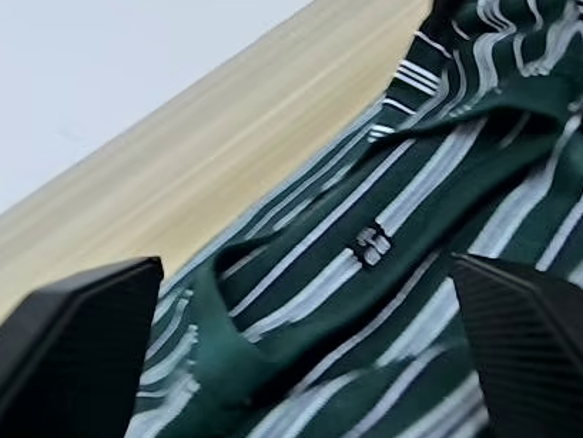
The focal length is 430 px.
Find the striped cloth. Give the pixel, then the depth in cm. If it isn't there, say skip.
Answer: (375,353), 15.3 cm
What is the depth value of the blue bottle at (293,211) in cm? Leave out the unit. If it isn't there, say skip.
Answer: skip
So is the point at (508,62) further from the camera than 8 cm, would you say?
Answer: yes
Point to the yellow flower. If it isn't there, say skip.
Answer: skip
